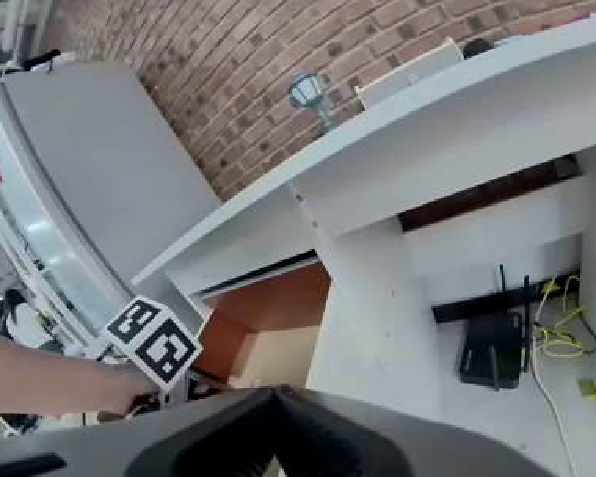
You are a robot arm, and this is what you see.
- pixel x=289, y=270 z-depth: 31 cm
- pixel x=341, y=466 z-depth: 5 cm
- pixel x=167, y=187 z-depth: 71 cm
- pixel x=159, y=311 z-depth: 22 cm
- pixel x=389, y=322 z-depth: 35 cm
- pixel x=176, y=385 z-depth: 21 cm
- true distance pixel x=341, y=466 to pixel x=159, y=311: 23 cm
- pixel x=281, y=334 depth value: 42 cm
